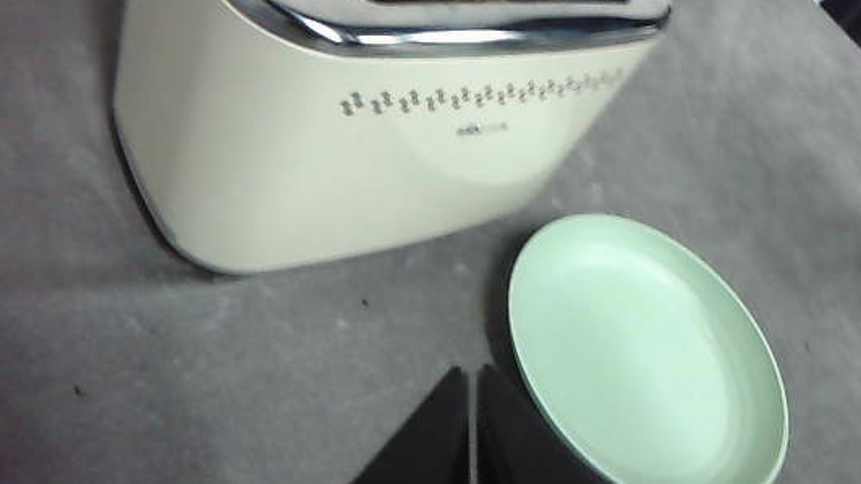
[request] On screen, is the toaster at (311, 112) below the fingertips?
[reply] No.
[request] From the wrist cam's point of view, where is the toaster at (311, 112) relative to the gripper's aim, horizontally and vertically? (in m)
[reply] Aiming the tool tip at the toaster without moving forward requires 0.065 m to the left and 0.005 m up.
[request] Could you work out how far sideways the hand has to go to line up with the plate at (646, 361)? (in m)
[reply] Lining my fingers up with the plate takes a sideways move of 0.112 m to the right.
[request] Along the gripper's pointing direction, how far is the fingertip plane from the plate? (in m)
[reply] For the fingertips to be even with the plate, the arm must advance 0.312 m.
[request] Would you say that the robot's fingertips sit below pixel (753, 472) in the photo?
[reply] No.
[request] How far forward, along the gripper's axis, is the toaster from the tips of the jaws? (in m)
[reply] Counting only the direction the gripper points, the toaster is ahead of the jaw tips by 0.180 m.
